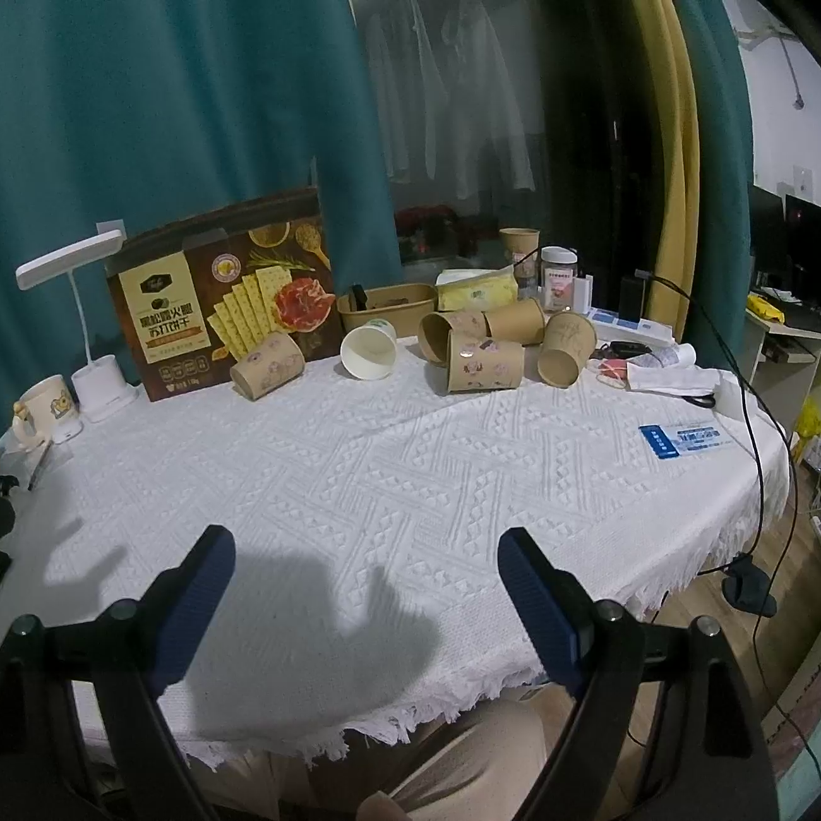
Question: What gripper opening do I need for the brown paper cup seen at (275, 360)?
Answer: 2.5 inches

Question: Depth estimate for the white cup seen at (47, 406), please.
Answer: 19.7 inches

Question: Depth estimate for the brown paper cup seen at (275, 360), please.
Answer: 20.0 inches

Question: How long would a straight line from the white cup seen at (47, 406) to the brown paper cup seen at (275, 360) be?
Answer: 16.7 inches

